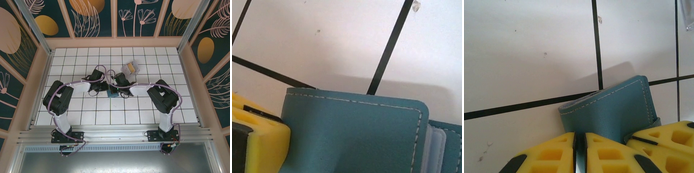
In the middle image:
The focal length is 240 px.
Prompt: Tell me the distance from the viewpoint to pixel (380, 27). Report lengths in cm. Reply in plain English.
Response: Pixel (380, 27) is at a depth of 11.2cm.

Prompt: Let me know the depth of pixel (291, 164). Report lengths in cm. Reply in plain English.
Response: In this image, the depth of pixel (291, 164) is roughly 10.2cm.

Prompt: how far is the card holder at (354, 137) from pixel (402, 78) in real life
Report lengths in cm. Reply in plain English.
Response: Measured in 3D, the distance from pixel (402, 78) to the card holder at (354, 137) is 3.4cm.

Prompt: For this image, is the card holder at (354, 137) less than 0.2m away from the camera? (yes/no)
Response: yes

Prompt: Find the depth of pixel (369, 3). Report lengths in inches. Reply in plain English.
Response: Pixel (369, 3) sits 4.6in from the camera.

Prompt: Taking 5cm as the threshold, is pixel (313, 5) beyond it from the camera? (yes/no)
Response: yes

